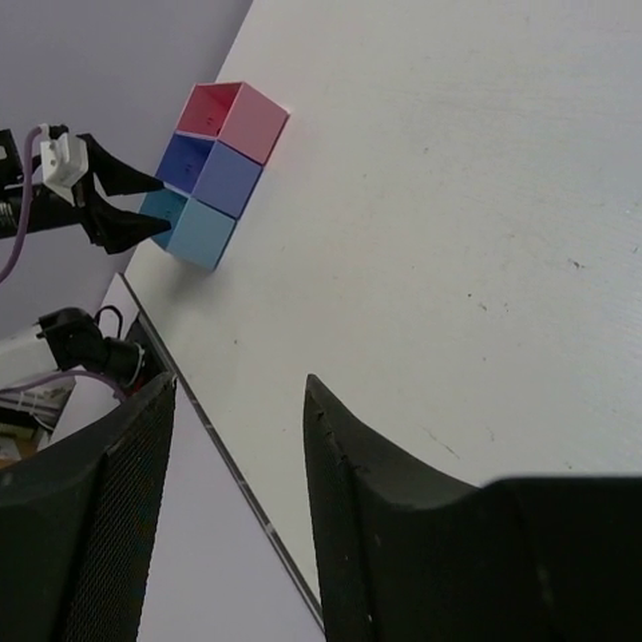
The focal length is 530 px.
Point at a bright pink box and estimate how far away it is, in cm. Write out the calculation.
Position in the image: (230, 113)
Edge pixels: (224, 142), (247, 85)
Span in the image = √((247 − 224)² + (142 − 85)²) = 61 px
Physical span ≈ 7.1 cm
Depth = focal length × physical span ÷ span in the image = 530 × 7.1 ÷ 61 = 61.7 cm
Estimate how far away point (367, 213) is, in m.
0.480
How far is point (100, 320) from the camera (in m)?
1.001
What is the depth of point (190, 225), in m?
0.650
